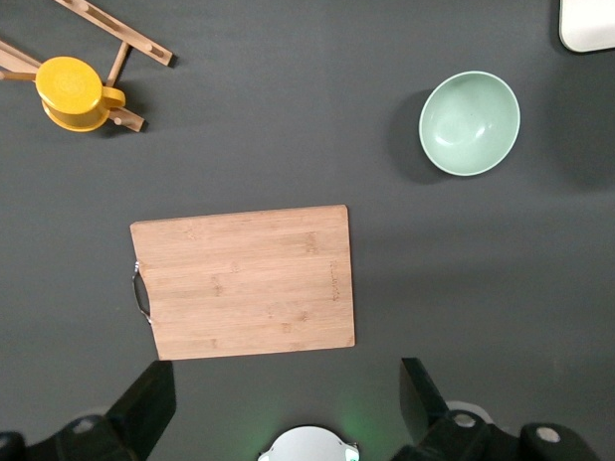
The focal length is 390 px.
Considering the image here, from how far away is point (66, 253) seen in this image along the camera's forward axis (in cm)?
61.0

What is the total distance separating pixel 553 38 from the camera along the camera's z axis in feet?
1.752

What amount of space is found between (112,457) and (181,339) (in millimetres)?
592

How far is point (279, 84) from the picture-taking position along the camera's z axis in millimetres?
549

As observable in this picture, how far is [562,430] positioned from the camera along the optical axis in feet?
0.309

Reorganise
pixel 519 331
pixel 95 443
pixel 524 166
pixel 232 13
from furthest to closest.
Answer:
pixel 519 331
pixel 524 166
pixel 232 13
pixel 95 443

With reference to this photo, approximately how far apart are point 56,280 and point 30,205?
12.5cm

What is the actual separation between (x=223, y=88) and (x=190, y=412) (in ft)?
1.816

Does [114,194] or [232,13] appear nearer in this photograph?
[232,13]

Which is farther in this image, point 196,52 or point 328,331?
point 328,331

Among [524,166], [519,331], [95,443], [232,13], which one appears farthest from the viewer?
[519,331]

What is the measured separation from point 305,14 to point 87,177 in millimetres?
395

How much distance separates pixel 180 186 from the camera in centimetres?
58.5

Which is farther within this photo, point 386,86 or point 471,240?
point 471,240

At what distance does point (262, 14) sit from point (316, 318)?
0.455m

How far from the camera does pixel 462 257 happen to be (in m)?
0.614

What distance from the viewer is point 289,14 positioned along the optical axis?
52.7 centimetres

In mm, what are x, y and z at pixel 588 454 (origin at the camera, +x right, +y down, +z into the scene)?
(66, 53, 88)

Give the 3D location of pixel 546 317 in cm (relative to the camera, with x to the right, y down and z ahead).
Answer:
(40.6, 14.8, 64.0)

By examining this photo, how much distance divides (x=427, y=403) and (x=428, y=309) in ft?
1.815

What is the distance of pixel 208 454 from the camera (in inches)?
27.92

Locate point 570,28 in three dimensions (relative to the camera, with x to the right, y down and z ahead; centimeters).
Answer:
(36.0, -27.7, 52.4)

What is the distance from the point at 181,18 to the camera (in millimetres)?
527
